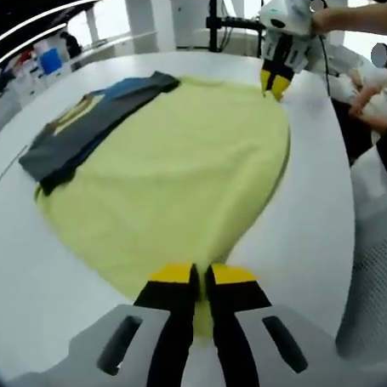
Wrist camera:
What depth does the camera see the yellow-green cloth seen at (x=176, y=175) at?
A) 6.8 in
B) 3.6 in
A)
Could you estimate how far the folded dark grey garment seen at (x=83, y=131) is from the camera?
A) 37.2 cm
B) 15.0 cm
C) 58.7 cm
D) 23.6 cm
D)
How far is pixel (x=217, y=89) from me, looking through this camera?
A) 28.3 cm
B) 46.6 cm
A)
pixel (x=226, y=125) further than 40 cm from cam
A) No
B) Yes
A)
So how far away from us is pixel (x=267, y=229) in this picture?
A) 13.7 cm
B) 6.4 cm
A)
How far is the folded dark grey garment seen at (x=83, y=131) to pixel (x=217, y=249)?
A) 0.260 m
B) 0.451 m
A)
